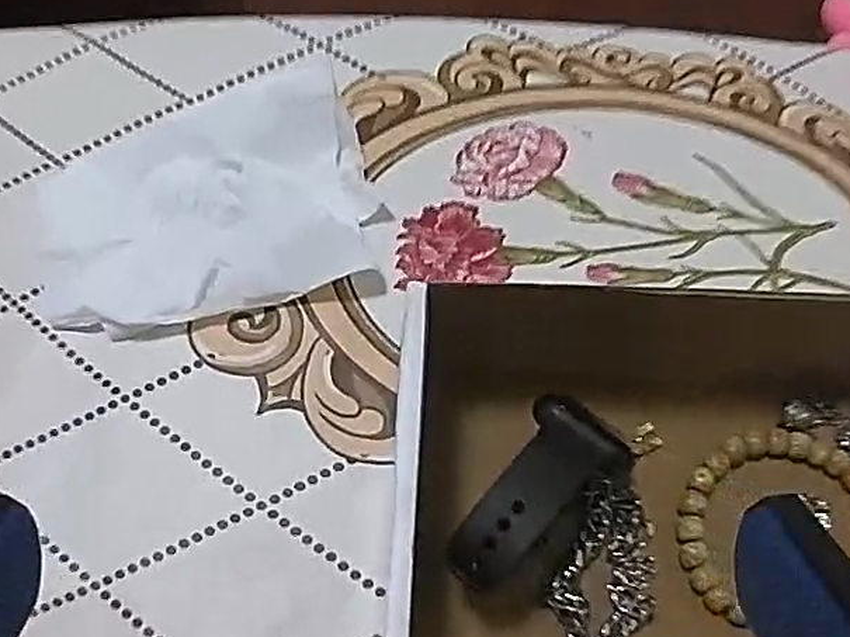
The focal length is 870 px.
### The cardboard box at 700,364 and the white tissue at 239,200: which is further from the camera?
It's the white tissue.

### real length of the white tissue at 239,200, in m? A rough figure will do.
Roughly 0.13 m.

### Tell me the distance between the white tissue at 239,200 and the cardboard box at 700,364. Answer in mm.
My estimate is 176 mm.

